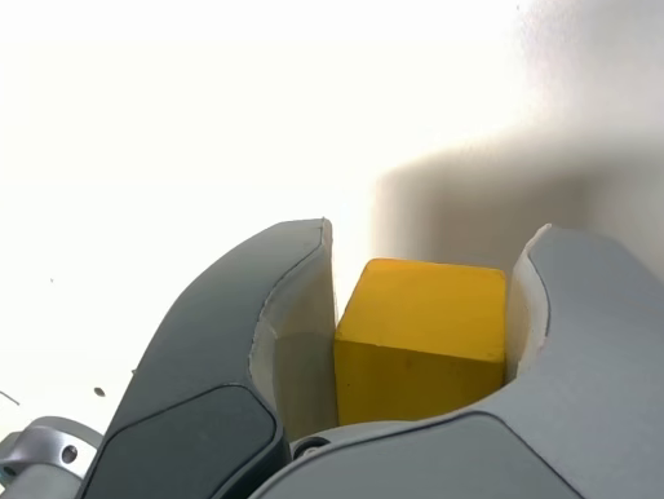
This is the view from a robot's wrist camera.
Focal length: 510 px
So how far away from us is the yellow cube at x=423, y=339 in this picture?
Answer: ~11.5 cm
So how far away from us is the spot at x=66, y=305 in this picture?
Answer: ~29.8 cm
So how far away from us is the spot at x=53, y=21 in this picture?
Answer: ~21.2 cm
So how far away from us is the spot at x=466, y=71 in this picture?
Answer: ~17.6 cm
